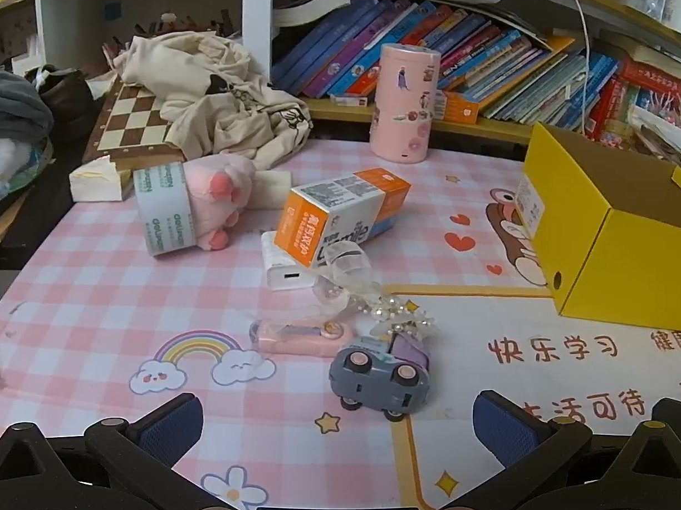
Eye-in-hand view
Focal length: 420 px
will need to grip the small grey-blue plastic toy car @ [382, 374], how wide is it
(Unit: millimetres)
62

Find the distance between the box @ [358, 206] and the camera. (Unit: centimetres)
33.3

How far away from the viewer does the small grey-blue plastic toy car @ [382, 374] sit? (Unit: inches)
9.6

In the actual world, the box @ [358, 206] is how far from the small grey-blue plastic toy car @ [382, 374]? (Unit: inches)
5.9

